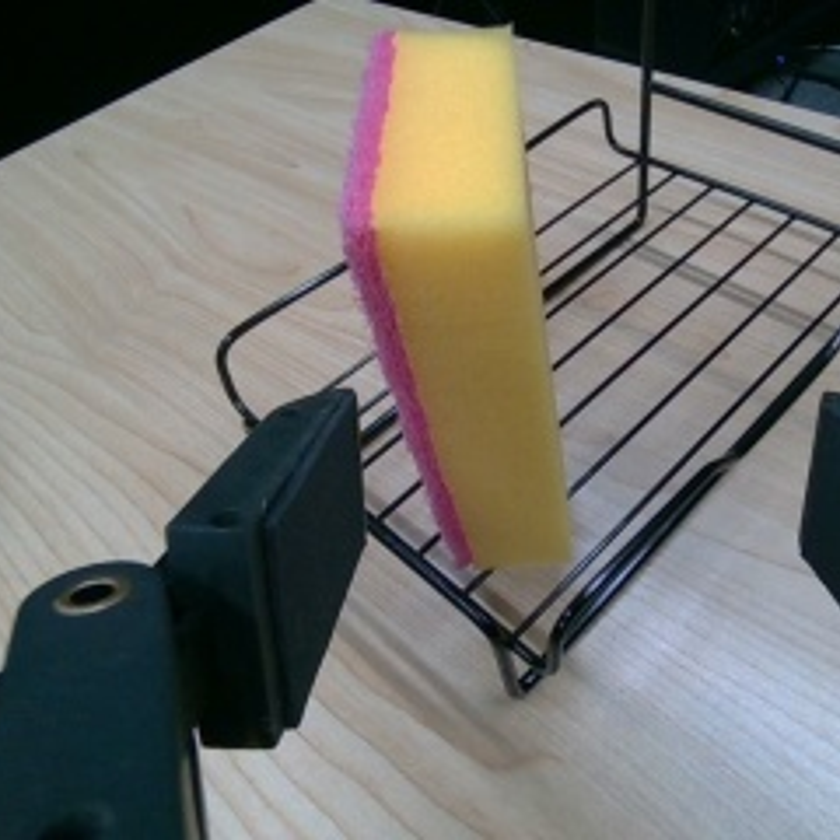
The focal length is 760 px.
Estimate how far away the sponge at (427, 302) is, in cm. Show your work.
True size ≈ 2.9 cm
Endpoints: (366, 310), (540, 289)
Size in the image = √((540 − 366)² + (310 − 289)²) = 175 px
Distance from the camera = focal length × true size / size in the image = 760 × 2.9 / 175 = 12.6 cm
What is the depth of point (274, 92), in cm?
47.5
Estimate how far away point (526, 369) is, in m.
0.14
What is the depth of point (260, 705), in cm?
7.3
